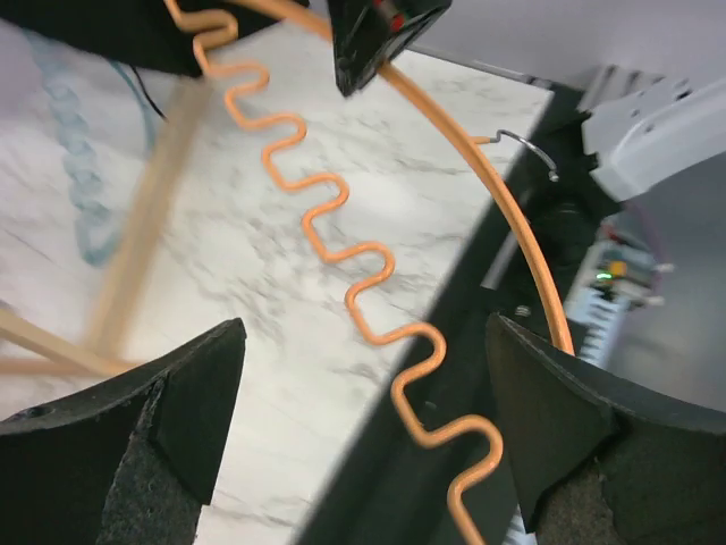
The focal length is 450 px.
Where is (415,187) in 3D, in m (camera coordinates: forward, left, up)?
(0.530, -0.055, 0.103)

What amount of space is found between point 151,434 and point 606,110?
0.37 meters

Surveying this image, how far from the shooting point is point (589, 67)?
609 mm

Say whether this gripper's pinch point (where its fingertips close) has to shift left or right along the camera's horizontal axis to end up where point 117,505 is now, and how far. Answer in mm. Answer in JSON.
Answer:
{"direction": "left", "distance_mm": 41}

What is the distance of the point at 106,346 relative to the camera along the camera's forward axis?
0.44 m

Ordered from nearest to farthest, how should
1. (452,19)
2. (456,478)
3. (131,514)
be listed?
(131,514), (456,478), (452,19)

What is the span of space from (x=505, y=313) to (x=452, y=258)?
8.3 centimetres

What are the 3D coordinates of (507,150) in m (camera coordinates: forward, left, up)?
(0.544, -0.170, 0.152)

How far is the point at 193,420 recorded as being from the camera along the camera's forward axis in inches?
4.19

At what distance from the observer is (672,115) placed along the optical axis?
0.29 metres

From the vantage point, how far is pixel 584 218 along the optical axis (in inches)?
13.90

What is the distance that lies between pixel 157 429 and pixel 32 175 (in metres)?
0.69

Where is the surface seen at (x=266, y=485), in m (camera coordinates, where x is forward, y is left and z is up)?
(0.390, 0.091, -0.186)

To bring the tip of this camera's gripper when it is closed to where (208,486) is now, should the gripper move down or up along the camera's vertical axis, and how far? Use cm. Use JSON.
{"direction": "down", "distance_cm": 3.7}

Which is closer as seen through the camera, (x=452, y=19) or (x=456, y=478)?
(x=456, y=478)

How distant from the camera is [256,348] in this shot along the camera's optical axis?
45.3cm

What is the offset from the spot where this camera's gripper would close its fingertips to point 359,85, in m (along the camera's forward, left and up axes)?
(0.153, 0.005, 0.147)

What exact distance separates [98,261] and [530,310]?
1.618 ft

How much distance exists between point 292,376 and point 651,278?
369 mm

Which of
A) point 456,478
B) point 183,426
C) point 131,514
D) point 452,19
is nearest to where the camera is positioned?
point 131,514

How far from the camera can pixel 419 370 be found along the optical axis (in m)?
0.42

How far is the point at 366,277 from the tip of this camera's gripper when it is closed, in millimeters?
330

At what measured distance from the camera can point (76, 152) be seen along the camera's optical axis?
2.047 ft

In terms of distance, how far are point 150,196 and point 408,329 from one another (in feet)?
1.11

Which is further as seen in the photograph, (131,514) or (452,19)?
(452,19)

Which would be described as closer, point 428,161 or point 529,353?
point 529,353

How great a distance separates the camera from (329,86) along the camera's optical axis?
632mm
